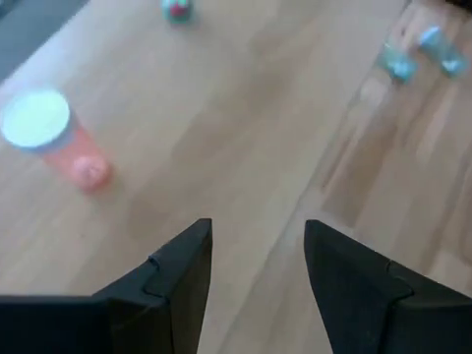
Operator: vertical offset of the translucent pink-red medicine bottle from the tool axis in the tool frame?
Robot: Up by 1.3 in
Operator: Does the translucent pink-red medicine bottle lie on the left-hand or right-hand side of the gripper?
Robot: Left
Operator: How deep is the translucent pink-red medicine bottle relative to the fingertips, in the gripper's pointing direction?
Robot: 1.0 in
